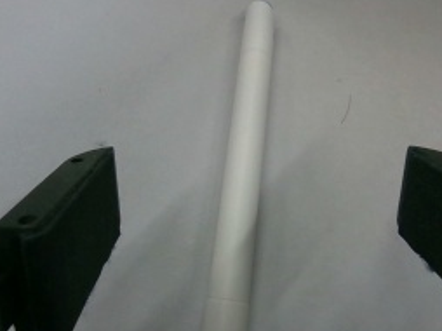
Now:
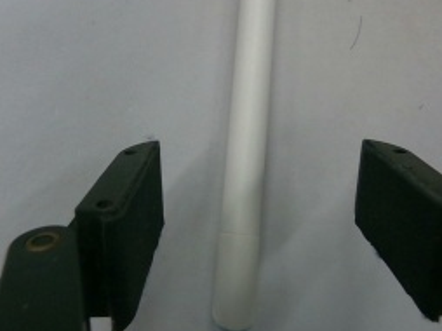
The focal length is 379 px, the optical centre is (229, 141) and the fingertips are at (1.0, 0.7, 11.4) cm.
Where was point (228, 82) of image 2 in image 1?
[223, 149]
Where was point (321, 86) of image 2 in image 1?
[313, 156]
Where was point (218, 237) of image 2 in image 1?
[204, 304]
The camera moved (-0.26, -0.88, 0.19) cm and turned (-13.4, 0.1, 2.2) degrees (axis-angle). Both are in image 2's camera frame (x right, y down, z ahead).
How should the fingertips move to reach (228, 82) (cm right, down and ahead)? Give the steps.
In image 1: (223, 149)
Lens distortion: small
Corrected for the turn = (223, 149) rotated by (13.4, -0.1, -2.2) degrees = (221, 59)
Shift in y = 59 − 82 = -23 px
Pixels from centre = 59 − 141 = -82 px
Depth = (focal length × move down − pixels from centre × move ahead) ÷ shift = (379 × (-0.88) − (-82) × 0.19) ÷ (-23) = (-333.52 − (-15.58)) ÷ (-23) = -317.94 ÷ (-23) = 13.8 cm
Right of the camera = (x − centre x) × depth ÷ focal length = (228 − 229) × 13.8 ÷ 379 = 0.0 cm
Down from the camera = (y − centre y) × depth ÷ focal length = (82 − 141) × 13.8 ÷ 379 = -2.1 cm
Offset = (right, down, depth) − fingertips = (0.0, -2.1, 13.8) − (1.0, 0.7, 11.4) = (-1.0, -2.8, 2.4) cm
Between the fingers? no
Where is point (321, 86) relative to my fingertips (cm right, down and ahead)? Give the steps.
In image 1: (313, 156)
Lens distortion: small
Corrected for the turn = (313, 156) rotated by (13.4, -0.1, -2.2) degrees = (313, 63)
Shift in y = 63 − 86 = -23 px
Pixels from centre = 63 − 141 = -78 px
Depth = (focal length × move down − pixels from centre × move ahead) ÷ shift = (379 × (-0.88) − (-78) × 0.19) ÷ (-23) = (-333.52 − (-14.82)) ÷ (-23) = -318.7 ÷ (-23) = 13.9 cm
Right of the camera = (x − centre x) × depth ÷ focal length = (321 − 229) × 13.9 ÷ 379 = 3.4 cm
Down from the camera = (y − centre y) × depth ÷ focal length = (86 − 141) × 13.9 ÷ 379 = -2.0 cm
Offset = (right, down, depth) − fingertips = (3.4, -2.0, 13.9) − (1.0, 0.7, 11.4) = (2.4, -2.7, 2.5) cm
Between the fingers? no
